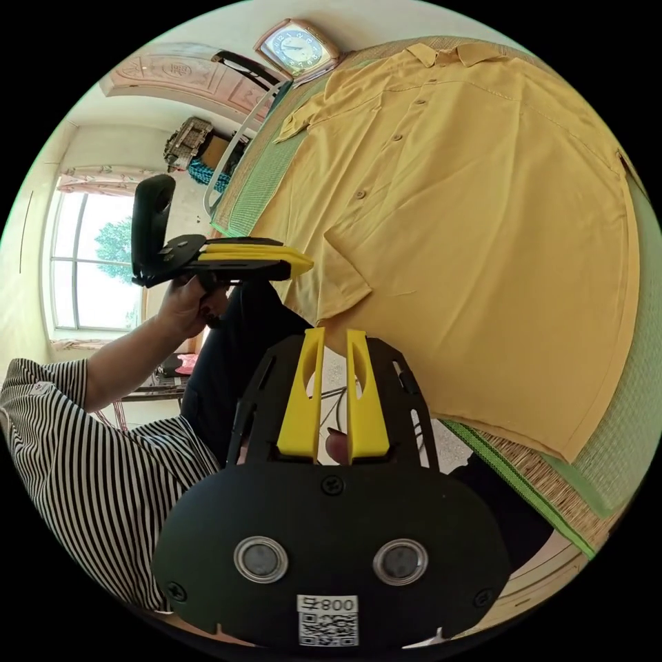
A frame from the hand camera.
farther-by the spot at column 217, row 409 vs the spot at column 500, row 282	14 centimetres
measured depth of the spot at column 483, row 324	11 centimetres
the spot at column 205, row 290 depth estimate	16 centimetres
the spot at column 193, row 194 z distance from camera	153 centimetres
